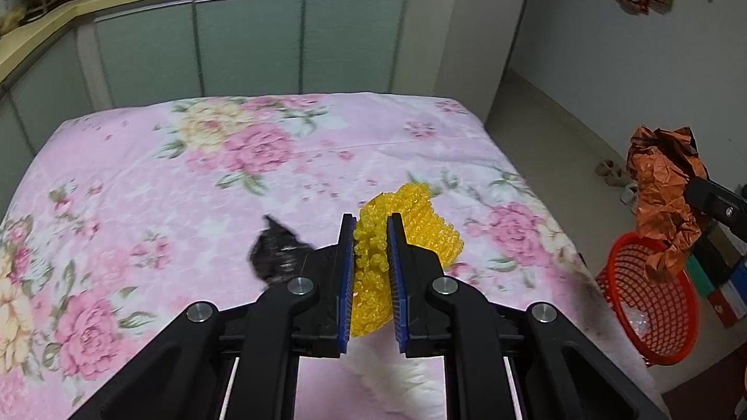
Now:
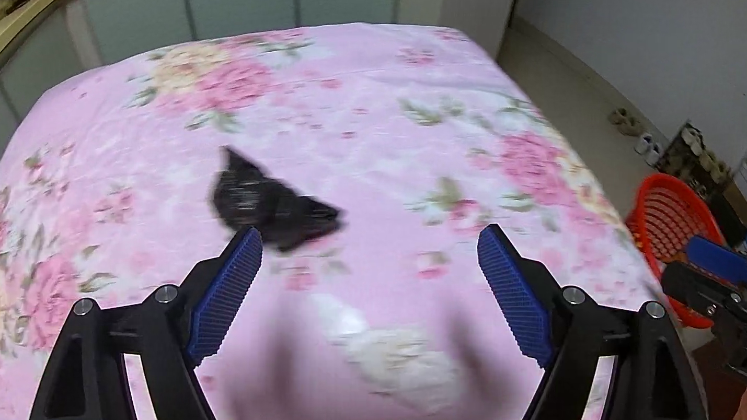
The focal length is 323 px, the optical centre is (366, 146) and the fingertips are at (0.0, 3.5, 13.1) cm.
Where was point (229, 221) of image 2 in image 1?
[264, 276]
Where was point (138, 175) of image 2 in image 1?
[172, 225]
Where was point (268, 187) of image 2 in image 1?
[303, 252]
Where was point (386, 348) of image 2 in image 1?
[397, 378]
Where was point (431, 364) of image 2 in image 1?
[431, 390]
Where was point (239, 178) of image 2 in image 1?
[281, 244]
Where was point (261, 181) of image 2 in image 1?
[297, 246]
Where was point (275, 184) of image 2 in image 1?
[308, 249]
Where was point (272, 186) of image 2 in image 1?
[305, 251]
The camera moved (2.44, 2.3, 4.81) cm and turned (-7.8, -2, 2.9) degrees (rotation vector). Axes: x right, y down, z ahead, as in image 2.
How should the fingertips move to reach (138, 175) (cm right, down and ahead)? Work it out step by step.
In image 1: (172, 225)
Lens distortion: too large to triangulate
Depth by eye ≈ 22.1 cm
Right of the camera ≈ -19.2 cm
Down from the camera ≈ 2.4 cm
From the fingertips = (right, down, depth) - fingertips = (-19.2, 2.4, 22.1) - (0.0, 3.5, 13.1) = (-19.2, -1.1, 9.0) cm
Between the fingers? no
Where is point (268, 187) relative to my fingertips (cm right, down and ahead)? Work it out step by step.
In image 1: (303, 252)
Lens distortion: small
Corrected for the turn = (303, 252) rotated by (7.8, 2, -2.9) degrees = (321, 207)
Disparity in x = 321 - 268 = 53 px
Pixels from centre = 321 - 366 = -45 px
Depth = (focal length × move right - pixels from centre × move ahead) / disparity = (323 × 2.44 - (-45) × 4.81) / 53 = (788.12 - (-216.45)) / 53 = 1004.57 / 53 = 19.0 cm
Right of the camera ≈ -6.0 cm
Down from the camera ≈ 2.5 cm
From the fingertips = (right, down, depth) - fingertips = (-6.0, 2.5, 19.0) - (0.0, 3.5, 13.1) = (-6.0, -1.0, 5.9) cm
Between the fingers? no
